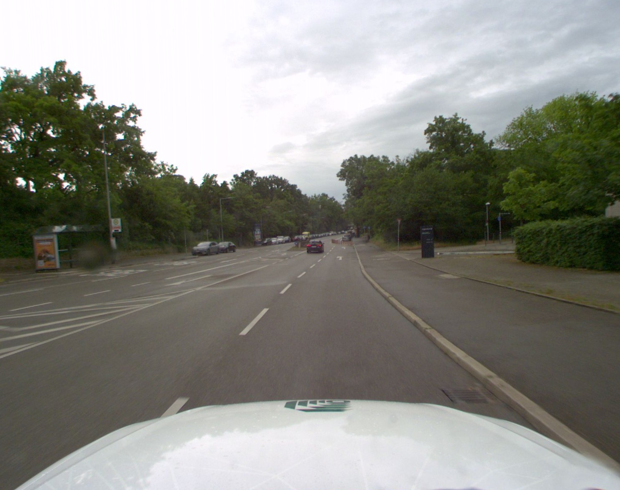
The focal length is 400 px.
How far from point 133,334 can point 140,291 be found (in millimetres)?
7404

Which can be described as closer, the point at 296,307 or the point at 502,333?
the point at 502,333

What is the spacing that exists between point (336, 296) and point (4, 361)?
318 inches

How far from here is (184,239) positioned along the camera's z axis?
5389 centimetres

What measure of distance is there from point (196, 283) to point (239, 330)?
9.92 m

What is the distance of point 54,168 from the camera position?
30.7m

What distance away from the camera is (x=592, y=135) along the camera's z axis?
45.0ft

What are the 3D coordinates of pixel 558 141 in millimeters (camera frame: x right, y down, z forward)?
(8914, -3651, 14395)

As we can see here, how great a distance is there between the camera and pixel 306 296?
1209cm

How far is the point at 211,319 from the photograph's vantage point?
8.62 meters

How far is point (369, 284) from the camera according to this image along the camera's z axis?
15409mm

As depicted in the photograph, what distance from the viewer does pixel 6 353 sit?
5.94 m

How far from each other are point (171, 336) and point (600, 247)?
13711 mm

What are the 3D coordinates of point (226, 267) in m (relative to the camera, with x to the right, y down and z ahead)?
(-5.35, 1.45, 25.91)

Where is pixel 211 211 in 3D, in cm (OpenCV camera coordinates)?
(-1614, -534, 6618)

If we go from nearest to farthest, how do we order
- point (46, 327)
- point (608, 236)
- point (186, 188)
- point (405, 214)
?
1. point (46, 327)
2. point (608, 236)
3. point (405, 214)
4. point (186, 188)

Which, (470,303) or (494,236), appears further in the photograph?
(494,236)

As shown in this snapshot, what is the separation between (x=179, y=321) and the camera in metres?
8.25

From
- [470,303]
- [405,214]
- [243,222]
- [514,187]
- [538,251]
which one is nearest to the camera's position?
[470,303]

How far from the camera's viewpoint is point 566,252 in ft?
50.7

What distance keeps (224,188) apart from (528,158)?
165 feet

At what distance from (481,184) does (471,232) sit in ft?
18.3

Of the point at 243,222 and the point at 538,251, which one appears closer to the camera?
the point at 538,251
